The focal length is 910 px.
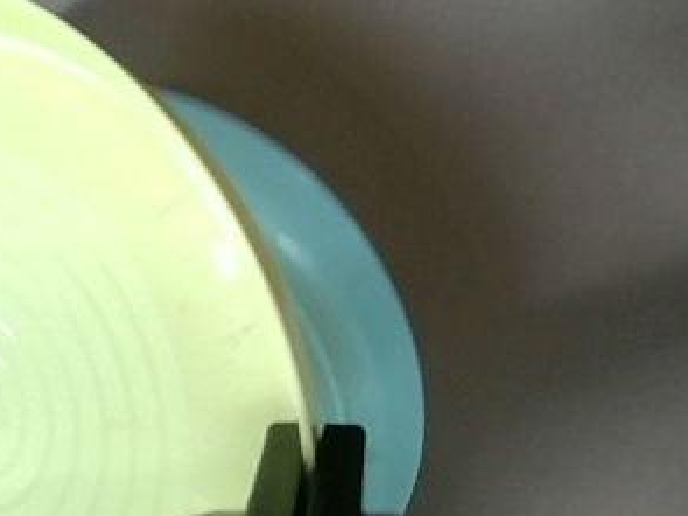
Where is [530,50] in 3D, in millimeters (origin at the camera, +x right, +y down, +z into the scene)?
(44, -49, 208)

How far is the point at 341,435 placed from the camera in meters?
0.157

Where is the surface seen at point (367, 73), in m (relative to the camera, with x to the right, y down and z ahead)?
(0.006, -0.046, 0.223)

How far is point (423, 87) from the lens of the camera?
0.220 m

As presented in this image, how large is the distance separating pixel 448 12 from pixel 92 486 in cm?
13.2

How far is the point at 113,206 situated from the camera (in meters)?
0.178

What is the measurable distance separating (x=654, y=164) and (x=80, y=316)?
132mm

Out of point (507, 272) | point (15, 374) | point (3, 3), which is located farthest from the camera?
point (507, 272)

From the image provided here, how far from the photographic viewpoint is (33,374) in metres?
0.196

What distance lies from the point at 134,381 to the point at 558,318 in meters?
0.105

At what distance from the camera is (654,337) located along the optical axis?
223 millimetres

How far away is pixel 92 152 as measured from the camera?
176 mm

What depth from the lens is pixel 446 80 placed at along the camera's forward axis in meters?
0.217

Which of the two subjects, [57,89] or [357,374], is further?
[357,374]

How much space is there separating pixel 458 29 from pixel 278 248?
7.3 centimetres

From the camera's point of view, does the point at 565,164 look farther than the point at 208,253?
Yes

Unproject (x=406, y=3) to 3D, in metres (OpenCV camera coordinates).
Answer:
(0.015, -0.062, 0.214)

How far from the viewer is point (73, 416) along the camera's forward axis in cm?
19.5

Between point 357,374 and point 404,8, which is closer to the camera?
point 404,8

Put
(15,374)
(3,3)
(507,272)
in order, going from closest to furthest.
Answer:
(3,3) → (15,374) → (507,272)

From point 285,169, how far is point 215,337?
7.2 centimetres

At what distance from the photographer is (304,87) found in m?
0.230
